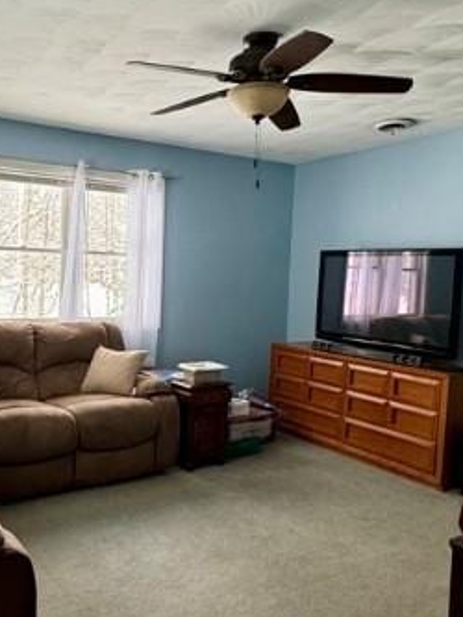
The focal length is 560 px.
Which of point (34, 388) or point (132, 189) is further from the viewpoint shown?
point (132, 189)

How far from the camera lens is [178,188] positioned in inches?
194

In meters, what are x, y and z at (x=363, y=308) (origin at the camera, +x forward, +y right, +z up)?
(4.69, 0.98, -0.01)

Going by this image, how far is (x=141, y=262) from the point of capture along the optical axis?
15.2 feet

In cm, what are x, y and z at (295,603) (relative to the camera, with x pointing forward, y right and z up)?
(245, 24, -125)

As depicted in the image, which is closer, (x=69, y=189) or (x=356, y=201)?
(x=69, y=189)

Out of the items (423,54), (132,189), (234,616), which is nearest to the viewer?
(234,616)

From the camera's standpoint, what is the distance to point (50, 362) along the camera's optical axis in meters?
3.95

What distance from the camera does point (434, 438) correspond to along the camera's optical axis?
400cm

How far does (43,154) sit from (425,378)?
3.18 metres

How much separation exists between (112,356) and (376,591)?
226 cm

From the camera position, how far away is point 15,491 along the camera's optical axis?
3140 mm

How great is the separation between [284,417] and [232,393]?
61 centimetres

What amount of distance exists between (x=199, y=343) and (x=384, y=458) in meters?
1.82

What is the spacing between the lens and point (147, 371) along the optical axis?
4377 millimetres

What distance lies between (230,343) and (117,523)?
8.59ft

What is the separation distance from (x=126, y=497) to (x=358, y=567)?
4.48ft

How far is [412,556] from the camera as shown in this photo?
300 cm

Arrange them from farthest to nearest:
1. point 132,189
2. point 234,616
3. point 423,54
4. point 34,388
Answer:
point 132,189 → point 34,388 → point 423,54 → point 234,616

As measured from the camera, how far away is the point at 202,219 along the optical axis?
5122mm

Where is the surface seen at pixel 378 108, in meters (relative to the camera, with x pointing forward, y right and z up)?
(3.78, 0.87, 1.25)

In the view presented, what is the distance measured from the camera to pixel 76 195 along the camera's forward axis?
13.9ft

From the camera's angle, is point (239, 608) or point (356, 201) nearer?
point (239, 608)
